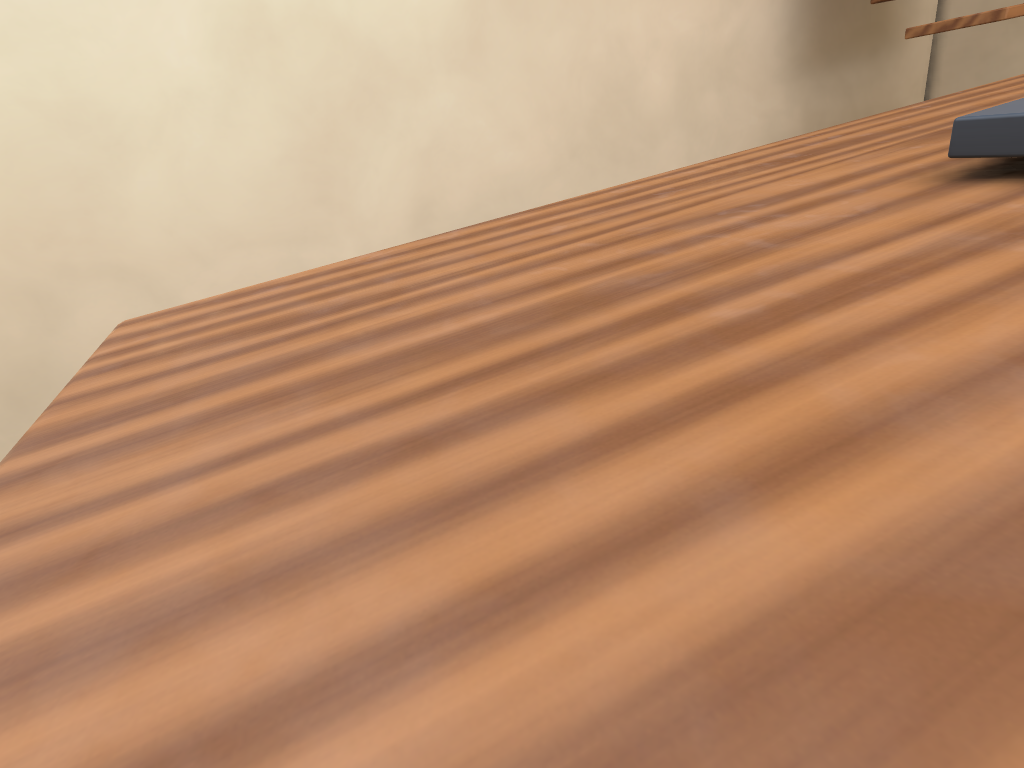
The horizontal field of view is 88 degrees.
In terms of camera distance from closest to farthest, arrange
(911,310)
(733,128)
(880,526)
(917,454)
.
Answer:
1. (880,526)
2. (917,454)
3. (911,310)
4. (733,128)

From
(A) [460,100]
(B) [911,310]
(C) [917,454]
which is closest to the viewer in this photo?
(C) [917,454]

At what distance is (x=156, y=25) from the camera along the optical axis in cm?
110.6

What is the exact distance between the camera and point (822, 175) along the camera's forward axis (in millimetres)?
530

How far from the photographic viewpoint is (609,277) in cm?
36.6

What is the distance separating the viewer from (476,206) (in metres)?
1.515

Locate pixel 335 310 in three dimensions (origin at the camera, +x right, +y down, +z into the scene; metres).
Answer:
(-0.140, -0.058, 0.423)

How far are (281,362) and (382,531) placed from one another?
204mm

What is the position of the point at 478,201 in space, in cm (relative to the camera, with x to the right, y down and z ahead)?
(-9.5, -51.8, 151.3)

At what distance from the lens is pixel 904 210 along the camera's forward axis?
0.376m

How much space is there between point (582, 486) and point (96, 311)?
1458mm

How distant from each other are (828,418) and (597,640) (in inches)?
4.57

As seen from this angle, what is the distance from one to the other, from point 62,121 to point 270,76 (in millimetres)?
425

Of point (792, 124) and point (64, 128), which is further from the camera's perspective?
point (792, 124)

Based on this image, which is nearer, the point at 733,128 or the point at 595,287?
the point at 595,287

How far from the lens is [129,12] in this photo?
108.3 centimetres

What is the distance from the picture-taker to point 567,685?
0.116 meters

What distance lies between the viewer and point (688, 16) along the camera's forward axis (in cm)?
158.3

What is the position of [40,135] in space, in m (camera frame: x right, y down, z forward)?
(-0.966, -0.509, 1.091)

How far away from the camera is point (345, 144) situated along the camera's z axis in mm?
1325

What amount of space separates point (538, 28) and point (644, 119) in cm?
42.4

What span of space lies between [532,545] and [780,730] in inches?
2.87
